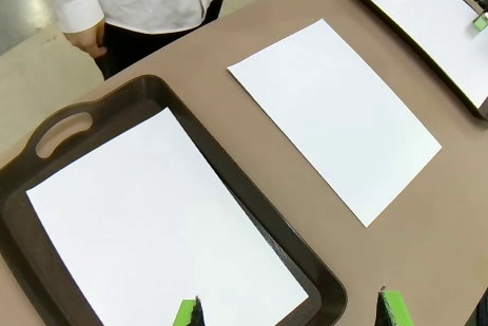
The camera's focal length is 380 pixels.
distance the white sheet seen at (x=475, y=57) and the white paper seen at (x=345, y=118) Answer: 393 mm
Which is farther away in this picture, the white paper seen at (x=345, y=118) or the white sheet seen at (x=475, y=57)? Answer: the white sheet
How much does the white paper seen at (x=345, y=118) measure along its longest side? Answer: 295 mm
